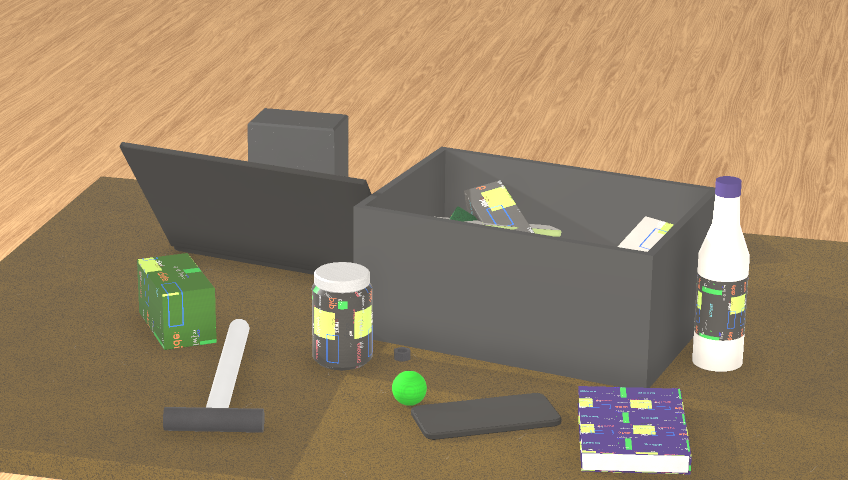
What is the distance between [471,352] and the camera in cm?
253.0

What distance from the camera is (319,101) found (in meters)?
5.725

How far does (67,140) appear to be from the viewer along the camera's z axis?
5384 mm

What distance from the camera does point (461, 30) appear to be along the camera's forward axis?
6437 millimetres

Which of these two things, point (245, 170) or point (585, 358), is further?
point (245, 170)

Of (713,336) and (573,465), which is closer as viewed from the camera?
(573,465)

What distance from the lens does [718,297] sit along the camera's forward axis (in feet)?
8.105

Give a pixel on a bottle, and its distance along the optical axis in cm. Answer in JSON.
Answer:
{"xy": [722, 284], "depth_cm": 246.4}

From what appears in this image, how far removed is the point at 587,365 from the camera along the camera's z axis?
246.8 centimetres

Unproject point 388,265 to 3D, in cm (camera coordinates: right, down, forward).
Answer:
(-4.3, 3.1, 253.9)

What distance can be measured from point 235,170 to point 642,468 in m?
0.698

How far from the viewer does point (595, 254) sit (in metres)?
2.417

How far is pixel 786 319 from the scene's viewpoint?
265.5 centimetres

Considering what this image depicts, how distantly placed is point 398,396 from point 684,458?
0.344 m

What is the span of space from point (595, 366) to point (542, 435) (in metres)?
0.161

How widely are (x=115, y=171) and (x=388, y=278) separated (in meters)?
2.717

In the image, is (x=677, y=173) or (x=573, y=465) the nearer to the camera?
(x=573, y=465)

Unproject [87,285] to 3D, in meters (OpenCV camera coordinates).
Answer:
(-0.440, 0.059, 2.743)

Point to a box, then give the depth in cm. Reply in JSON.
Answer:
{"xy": [176, 301], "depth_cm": 253.2}
